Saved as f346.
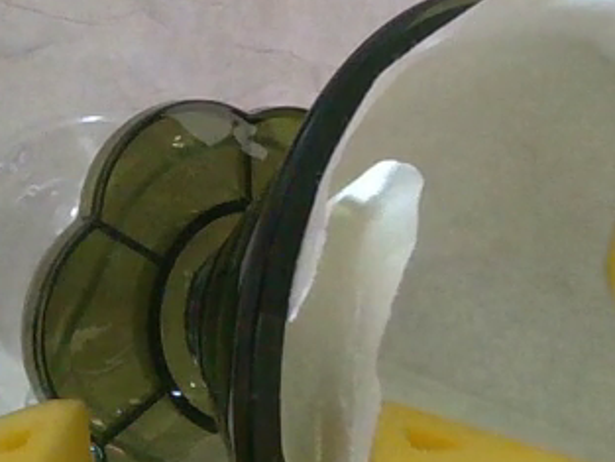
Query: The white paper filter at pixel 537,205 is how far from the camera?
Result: 135 millimeters
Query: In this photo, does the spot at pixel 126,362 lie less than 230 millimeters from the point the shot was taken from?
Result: yes
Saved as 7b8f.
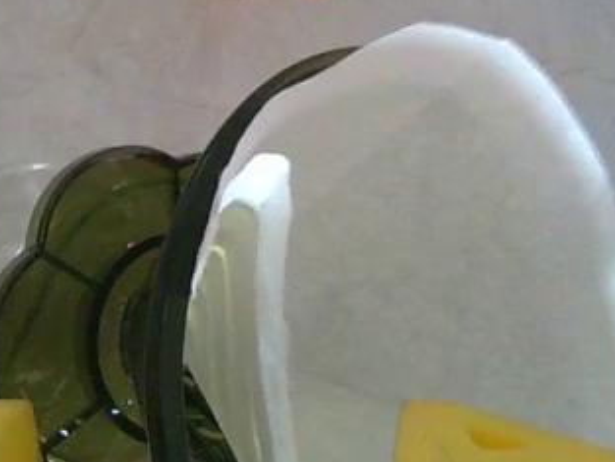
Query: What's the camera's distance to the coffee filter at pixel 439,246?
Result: 157 millimeters
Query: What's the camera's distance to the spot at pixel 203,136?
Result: 318 millimeters
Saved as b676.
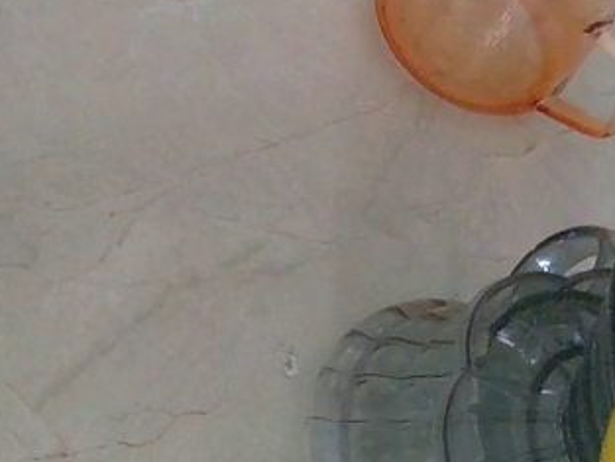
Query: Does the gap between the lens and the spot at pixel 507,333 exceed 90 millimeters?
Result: yes
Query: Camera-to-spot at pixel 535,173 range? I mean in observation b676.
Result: 370 millimeters
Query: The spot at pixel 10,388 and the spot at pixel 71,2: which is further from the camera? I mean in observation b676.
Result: the spot at pixel 71,2
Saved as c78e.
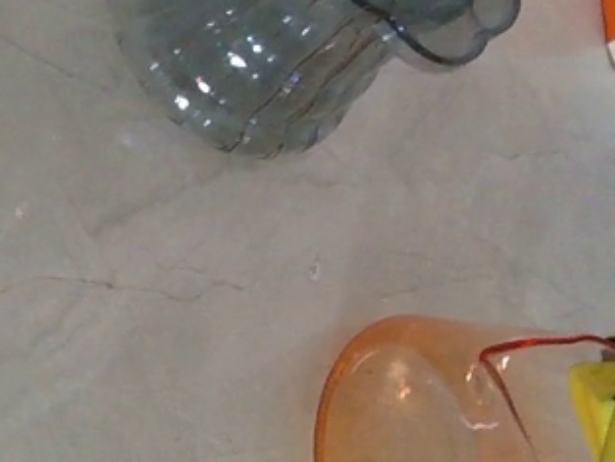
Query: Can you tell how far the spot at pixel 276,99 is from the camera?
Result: 254 millimeters
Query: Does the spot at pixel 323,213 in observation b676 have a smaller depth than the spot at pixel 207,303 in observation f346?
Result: no
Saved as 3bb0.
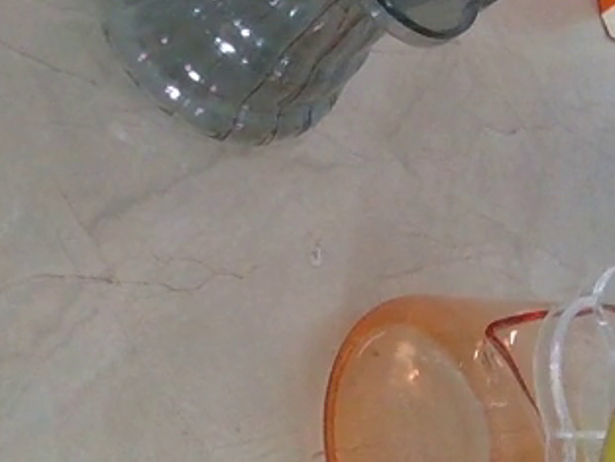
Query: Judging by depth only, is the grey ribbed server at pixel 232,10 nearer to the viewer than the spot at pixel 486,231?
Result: yes
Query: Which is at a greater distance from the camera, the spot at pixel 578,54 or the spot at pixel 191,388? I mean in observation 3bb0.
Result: the spot at pixel 578,54
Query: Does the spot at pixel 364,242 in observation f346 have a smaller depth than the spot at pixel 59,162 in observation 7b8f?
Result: yes
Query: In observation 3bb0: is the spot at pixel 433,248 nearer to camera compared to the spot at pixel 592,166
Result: yes
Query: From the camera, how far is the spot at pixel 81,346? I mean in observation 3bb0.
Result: 230 millimeters
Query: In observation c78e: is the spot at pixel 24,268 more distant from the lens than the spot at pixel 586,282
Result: no
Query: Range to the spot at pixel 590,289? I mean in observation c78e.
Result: 429 millimeters
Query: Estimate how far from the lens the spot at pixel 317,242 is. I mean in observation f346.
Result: 82 millimeters
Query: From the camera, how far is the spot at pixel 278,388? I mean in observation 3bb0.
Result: 273 millimeters
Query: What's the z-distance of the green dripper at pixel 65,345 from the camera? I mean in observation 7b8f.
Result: 166 millimeters
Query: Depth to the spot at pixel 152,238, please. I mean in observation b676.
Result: 297 millimeters
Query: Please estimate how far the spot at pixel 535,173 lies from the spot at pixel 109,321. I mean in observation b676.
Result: 207 millimeters
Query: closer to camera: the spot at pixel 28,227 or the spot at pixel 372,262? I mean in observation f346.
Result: the spot at pixel 372,262
